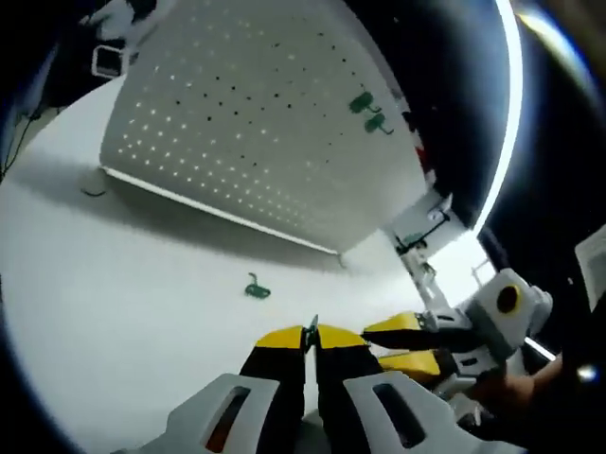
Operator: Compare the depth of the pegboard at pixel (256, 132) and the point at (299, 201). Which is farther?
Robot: The point at (299, 201).
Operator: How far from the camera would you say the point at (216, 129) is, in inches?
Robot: 9.0 inches.
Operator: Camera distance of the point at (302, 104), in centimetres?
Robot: 24.1 centimetres.
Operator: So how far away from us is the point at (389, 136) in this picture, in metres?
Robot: 0.332 metres.
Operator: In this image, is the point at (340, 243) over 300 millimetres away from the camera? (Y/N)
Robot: Y.
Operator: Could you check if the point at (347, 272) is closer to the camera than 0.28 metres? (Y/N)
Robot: N.
